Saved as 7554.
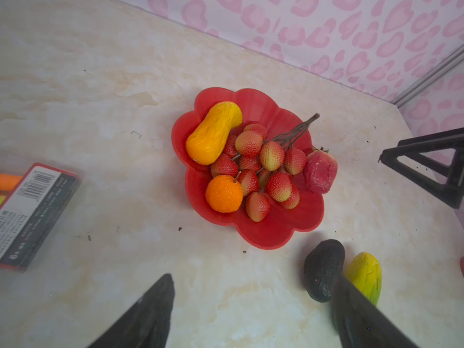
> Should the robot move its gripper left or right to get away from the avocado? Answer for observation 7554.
Left
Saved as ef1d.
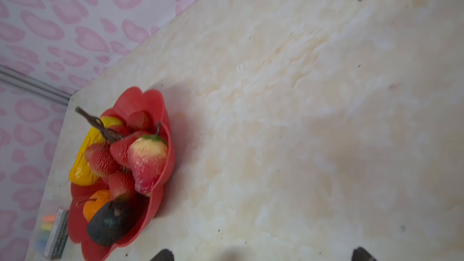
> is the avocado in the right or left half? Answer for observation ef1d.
Left
